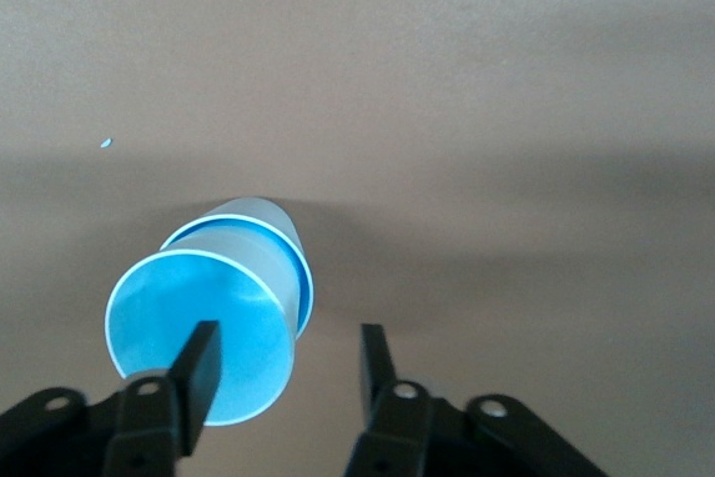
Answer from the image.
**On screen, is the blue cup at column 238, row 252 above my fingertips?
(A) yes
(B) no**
(A)

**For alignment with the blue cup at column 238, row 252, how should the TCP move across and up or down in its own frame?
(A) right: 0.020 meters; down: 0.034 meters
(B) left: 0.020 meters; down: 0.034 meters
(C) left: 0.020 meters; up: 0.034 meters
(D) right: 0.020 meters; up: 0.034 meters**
(C)

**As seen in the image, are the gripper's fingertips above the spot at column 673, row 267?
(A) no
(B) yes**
(A)

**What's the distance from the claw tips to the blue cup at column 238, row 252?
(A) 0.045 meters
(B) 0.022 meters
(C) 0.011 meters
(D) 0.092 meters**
(A)

